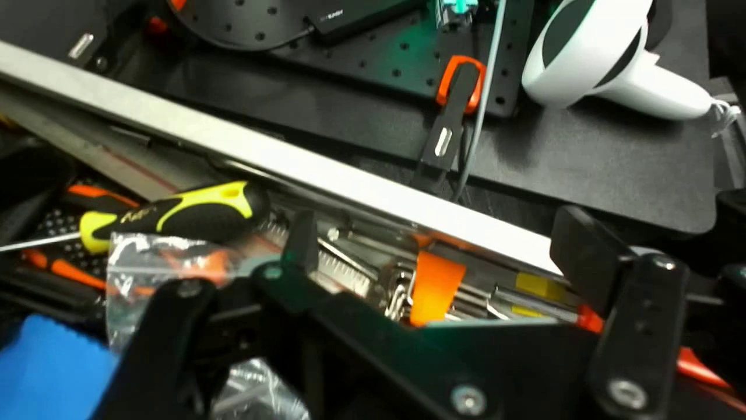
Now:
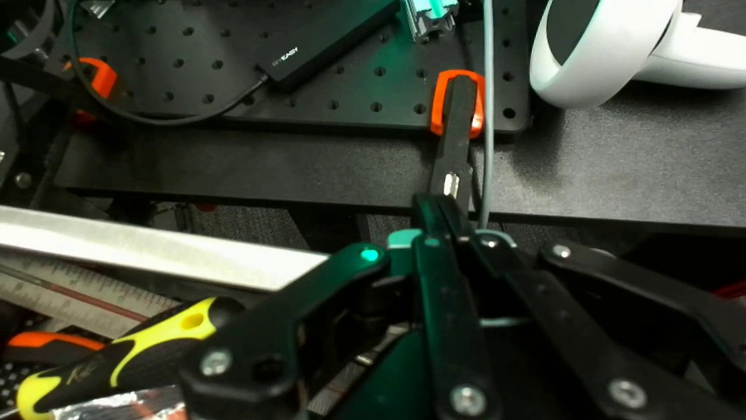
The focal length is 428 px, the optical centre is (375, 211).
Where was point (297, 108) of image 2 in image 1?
[332, 60]
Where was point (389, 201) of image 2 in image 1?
[391, 149]
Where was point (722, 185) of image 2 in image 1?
[649, 191]
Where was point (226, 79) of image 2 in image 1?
[277, 23]
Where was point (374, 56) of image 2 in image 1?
[402, 33]
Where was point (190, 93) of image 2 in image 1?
[246, 29]
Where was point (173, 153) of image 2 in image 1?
[221, 75]
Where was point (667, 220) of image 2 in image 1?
[602, 207]
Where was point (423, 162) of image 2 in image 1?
[425, 125]
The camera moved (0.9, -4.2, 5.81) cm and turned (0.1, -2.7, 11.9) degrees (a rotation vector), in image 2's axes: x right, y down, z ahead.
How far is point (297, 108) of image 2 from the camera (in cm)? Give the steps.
Match in image 1: (332, 60)
Lens distortion: small
Without the rotation = (332, 60) rotated by (-0.1, 2.7, -11.9) degrees = (322, 72)
Parallax in y = 72 - 108 = -36 px
Pixels from centre = 72 - 211 = -139 px
Depth = (focal length * move down - pixels from centre * move ahead) / parallax = (428 * (-4.2) - (-139) * 5.81) / (-36) = (-1797.6 - (-807.59)) / (-36) = -990.01 / (-36) = 27.5 cm
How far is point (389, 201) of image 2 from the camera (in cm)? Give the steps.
Match in image 1: (391, 149)
Lens distortion: small
Without the rotation = (391, 149) rotated by (-0.1, 2.7, -11.9) degrees = (398, 146)
Parallax in y = 146 - 201 = -55 px
Pixels from centre = 146 - 211 = -65 px
Depth = (focal length * move down - pixels from centre * move ahead) / parallax = (428 * (-4.2) - (-65) * 5.81) / (-55) = (-1797.6 - (-377.65)) / (-55) = -1419.95 / (-55) = 25.8 cm
